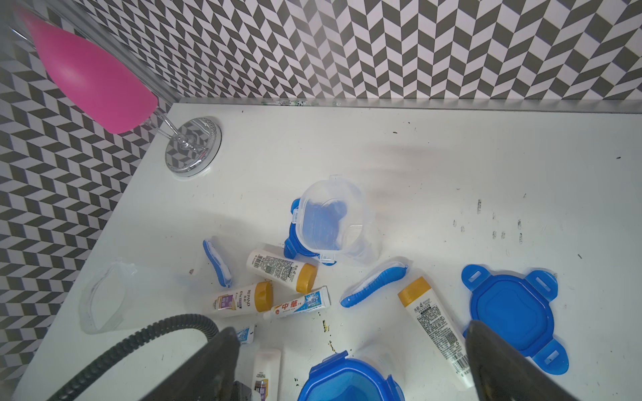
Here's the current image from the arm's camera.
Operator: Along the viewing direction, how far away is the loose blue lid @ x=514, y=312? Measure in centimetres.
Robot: Approximately 26.8 centimeters.
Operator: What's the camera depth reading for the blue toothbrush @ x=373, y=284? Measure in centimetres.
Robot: Approximately 31.7 centimeters.
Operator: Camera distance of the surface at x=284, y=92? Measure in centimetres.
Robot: Approximately 50.1 centimeters.
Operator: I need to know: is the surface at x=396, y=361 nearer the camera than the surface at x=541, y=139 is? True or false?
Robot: True.
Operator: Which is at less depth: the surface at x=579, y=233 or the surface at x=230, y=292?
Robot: The surface at x=579, y=233.
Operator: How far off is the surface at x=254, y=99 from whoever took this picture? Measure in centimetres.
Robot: Approximately 55.3 centimeters.
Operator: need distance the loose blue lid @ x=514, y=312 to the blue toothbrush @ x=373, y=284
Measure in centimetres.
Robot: Approximately 16.9 centimeters.
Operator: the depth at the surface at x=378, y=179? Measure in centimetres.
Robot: Approximately 38.6 centimeters.
